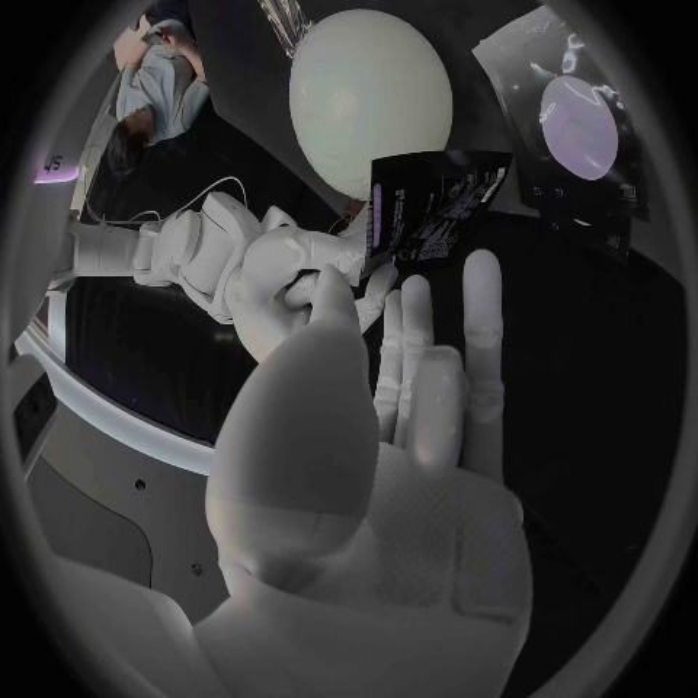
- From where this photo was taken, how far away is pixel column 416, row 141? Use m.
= 0.116
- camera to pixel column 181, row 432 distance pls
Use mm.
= 1151
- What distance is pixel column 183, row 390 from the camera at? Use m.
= 1.074
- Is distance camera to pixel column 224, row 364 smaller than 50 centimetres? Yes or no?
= No.
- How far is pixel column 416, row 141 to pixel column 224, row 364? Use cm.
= 140.9
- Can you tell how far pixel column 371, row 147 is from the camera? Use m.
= 0.122
